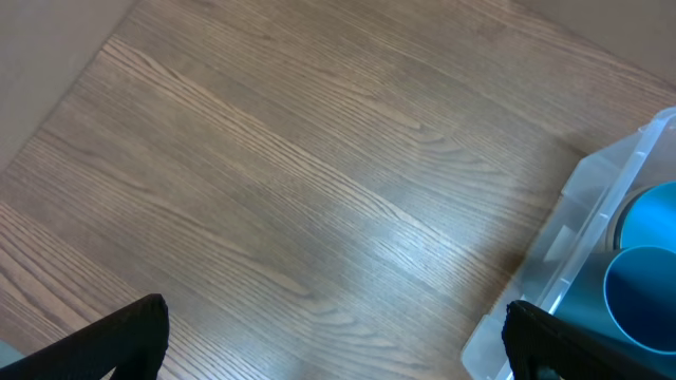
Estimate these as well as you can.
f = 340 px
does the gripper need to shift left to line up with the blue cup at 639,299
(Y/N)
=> N
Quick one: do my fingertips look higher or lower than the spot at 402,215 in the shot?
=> lower
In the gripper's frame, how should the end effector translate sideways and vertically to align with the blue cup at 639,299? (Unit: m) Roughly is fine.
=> right: 0.32 meters, down: 0.19 meters
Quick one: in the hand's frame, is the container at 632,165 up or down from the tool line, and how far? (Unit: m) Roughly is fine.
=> down: 0.06 meters
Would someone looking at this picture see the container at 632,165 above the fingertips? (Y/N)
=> Y
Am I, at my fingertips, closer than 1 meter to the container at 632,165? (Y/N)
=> Y
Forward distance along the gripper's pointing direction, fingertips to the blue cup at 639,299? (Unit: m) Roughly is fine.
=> 0.21 meters
